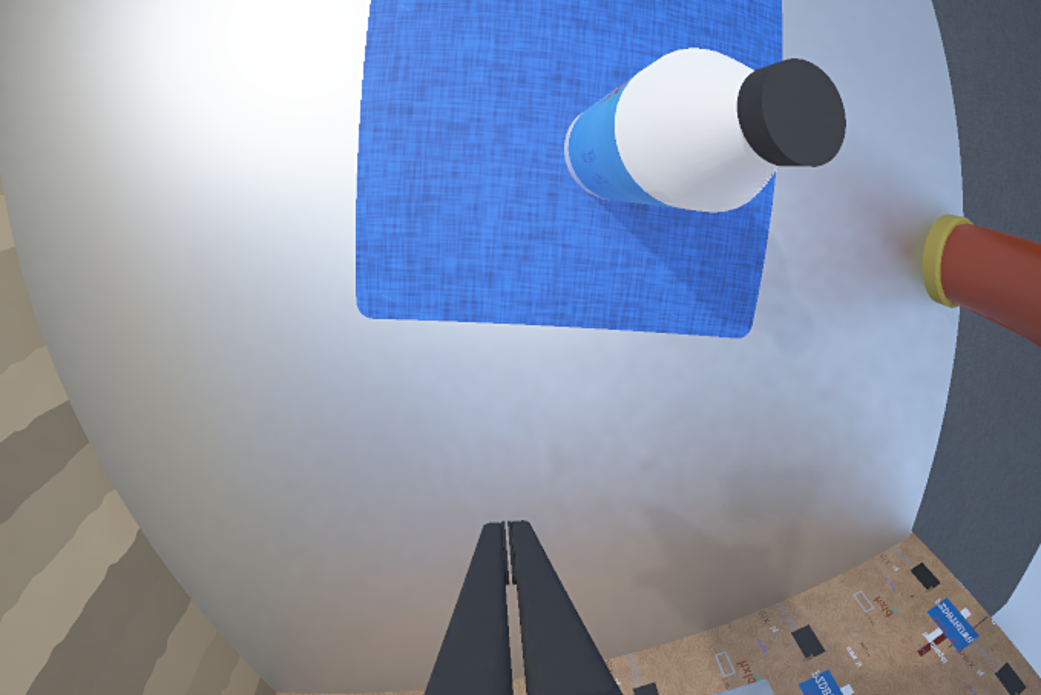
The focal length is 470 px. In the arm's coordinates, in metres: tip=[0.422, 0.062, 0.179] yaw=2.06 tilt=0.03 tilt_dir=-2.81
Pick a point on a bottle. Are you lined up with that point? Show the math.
Bottle: pixel (704, 131)
Where the gripper would land: (491, 334)
Offset right in the image: about 0.068 m
Offset up in the image: about 0.113 m
Image right, in the arm's axes = (cos(yaw), sin(yaw)) = (cos(2.06), sin(2.06)) = (-0.470, 0.883)
Image up, in the arm's axes = (-sin(yaw), cos(yaw)) = (-0.883, -0.470)
Move = offset right * image right + offset up * image up = 0.068 * (-0.470, 0.883) + 0.113 * (-0.883, -0.470) = (-0.132, 0.007) m
New position = tip + move = (0.422, 0.062) + (-0.132, 0.007) = (0.290, 0.069) m
Distance to move = sqrt((-0.132)^2 + 0.007^2) = 0.132 m
Lined up (within 0.02 m)? 0.132 >= 0.02, so no
